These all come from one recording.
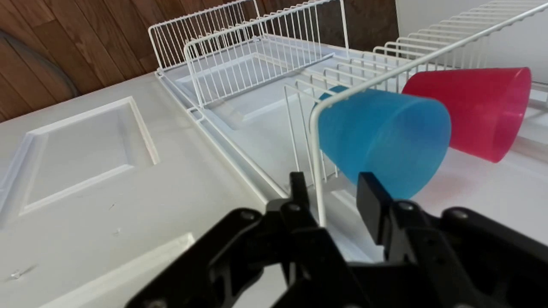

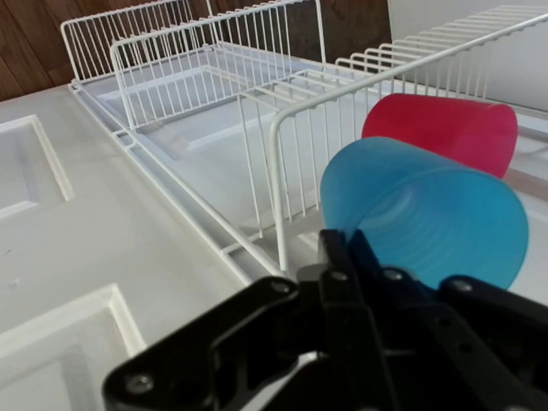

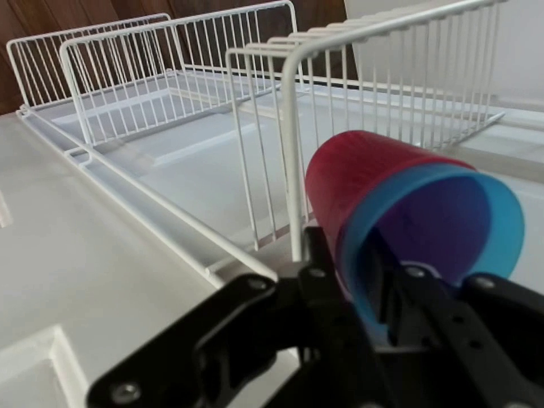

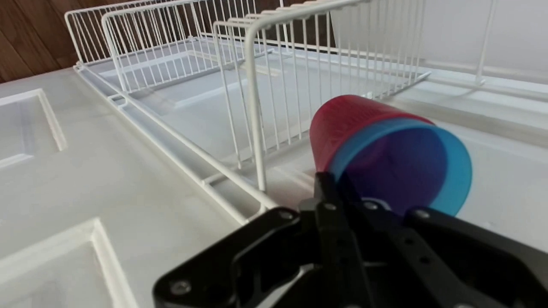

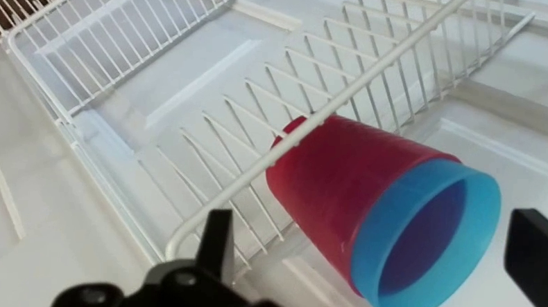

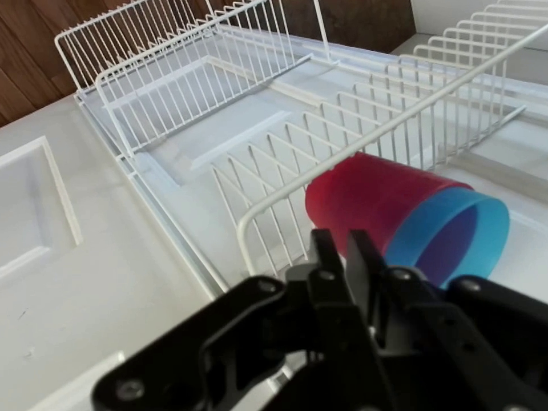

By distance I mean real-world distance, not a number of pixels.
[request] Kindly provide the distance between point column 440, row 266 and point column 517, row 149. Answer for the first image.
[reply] 0.28 m
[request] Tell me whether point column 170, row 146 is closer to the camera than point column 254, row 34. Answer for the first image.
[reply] yep
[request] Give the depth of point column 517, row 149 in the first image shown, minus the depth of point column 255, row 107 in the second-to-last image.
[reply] -0.13 m
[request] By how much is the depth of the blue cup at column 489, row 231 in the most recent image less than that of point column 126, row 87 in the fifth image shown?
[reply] 0.33 m
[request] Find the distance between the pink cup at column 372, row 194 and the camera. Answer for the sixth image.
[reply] 0.22 m
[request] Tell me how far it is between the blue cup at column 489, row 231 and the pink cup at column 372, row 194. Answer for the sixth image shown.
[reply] 0.07 m
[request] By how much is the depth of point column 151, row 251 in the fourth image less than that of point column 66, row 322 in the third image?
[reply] 0.04 m
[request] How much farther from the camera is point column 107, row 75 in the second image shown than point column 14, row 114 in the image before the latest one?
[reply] 0.26 m
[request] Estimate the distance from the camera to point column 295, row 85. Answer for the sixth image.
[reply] 0.56 m
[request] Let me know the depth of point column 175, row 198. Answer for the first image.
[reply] 0.35 m
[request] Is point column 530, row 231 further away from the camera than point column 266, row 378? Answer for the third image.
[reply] yep
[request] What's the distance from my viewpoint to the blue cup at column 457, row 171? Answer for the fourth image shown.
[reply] 0.18 m
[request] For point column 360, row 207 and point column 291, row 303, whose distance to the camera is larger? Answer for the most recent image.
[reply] point column 360, row 207
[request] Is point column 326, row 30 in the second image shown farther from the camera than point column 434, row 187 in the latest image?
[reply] yep
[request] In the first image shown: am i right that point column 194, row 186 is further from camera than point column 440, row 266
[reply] yep
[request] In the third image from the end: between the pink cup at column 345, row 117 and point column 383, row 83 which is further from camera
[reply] point column 383, row 83
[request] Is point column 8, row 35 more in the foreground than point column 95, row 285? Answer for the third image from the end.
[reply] nope
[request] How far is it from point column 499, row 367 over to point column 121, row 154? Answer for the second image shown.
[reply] 0.50 m
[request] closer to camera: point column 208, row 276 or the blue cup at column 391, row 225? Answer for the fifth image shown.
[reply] point column 208, row 276
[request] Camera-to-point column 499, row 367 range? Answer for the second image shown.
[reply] 0.08 m
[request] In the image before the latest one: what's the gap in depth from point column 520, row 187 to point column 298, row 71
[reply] 0.16 m
